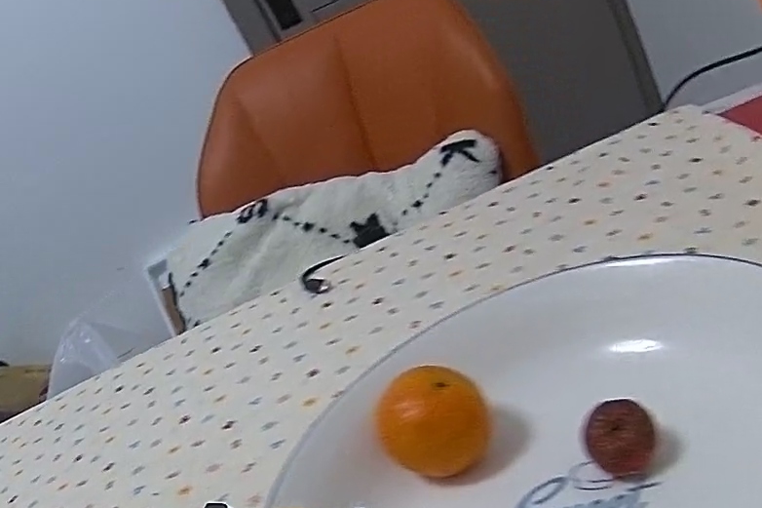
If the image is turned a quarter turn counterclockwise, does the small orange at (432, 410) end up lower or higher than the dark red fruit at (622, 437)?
Lower.
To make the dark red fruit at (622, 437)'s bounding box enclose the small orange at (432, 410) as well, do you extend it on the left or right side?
Left.
